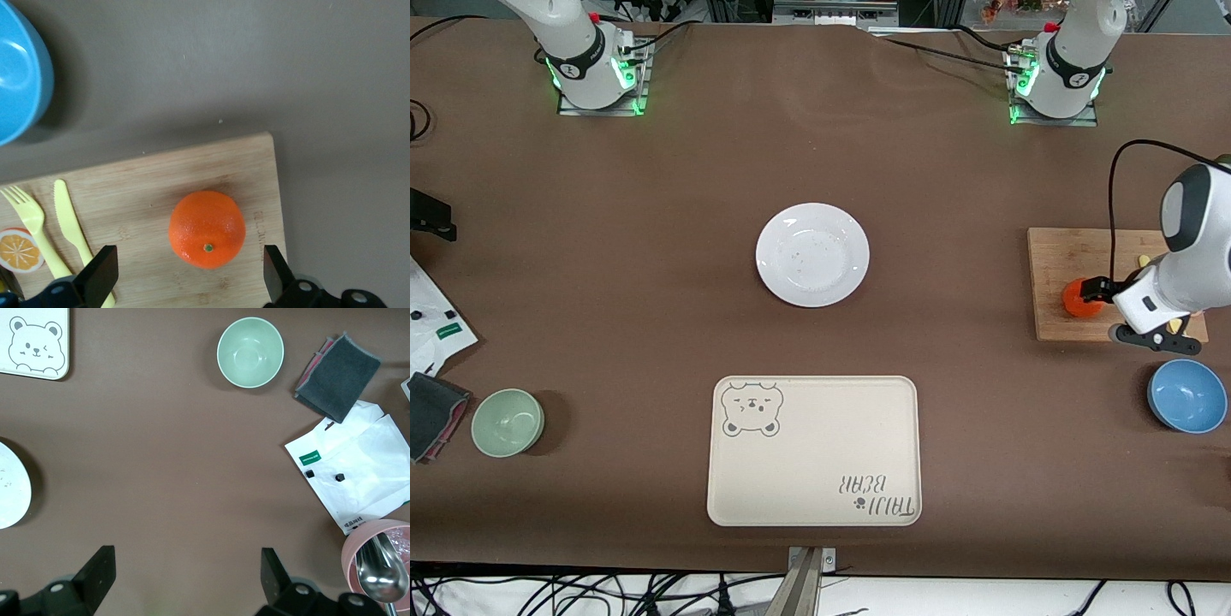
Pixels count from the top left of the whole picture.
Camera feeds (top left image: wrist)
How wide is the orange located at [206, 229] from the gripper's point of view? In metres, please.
0.073 metres
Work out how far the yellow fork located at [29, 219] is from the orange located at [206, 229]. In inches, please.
7.8 inches
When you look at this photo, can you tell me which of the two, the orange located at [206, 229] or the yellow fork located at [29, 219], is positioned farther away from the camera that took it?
the yellow fork
